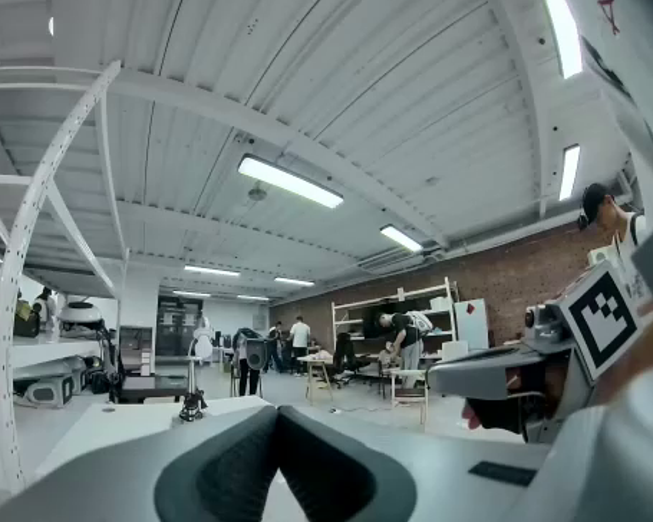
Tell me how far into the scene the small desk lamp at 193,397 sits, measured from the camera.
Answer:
0.5 meters
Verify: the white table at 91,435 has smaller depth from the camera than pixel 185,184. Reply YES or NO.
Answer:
YES
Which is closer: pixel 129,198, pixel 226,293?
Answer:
pixel 129,198
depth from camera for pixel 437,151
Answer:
2.3 meters
